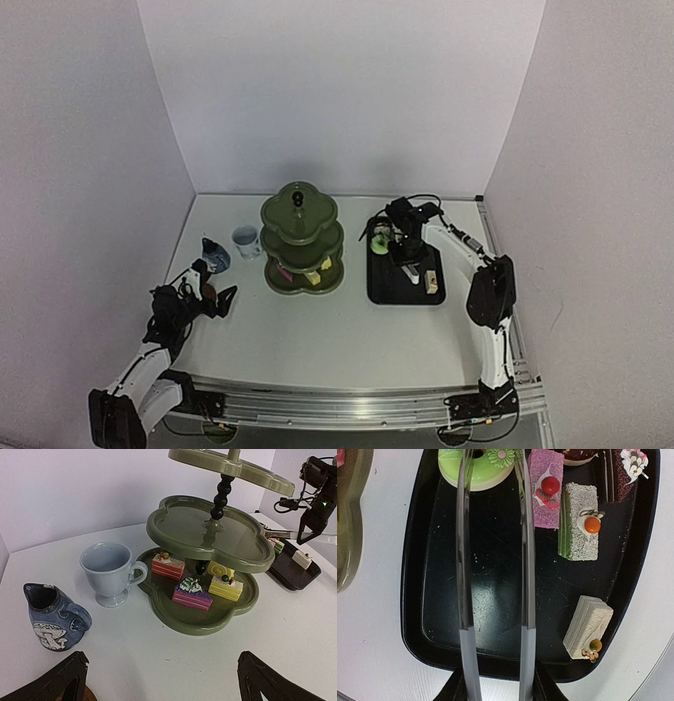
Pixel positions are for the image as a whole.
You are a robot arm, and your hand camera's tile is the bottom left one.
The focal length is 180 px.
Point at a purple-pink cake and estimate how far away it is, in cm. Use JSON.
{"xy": [192, 593], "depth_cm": 32.0}
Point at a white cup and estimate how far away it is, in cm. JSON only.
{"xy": [108, 572], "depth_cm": 25.1}
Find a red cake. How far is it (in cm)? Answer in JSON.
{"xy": [168, 565], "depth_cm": 36.3}
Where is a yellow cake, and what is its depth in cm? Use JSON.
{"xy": [225, 587], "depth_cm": 33.7}
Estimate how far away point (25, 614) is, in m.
0.28
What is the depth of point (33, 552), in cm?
42.4
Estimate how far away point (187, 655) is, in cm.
25.9
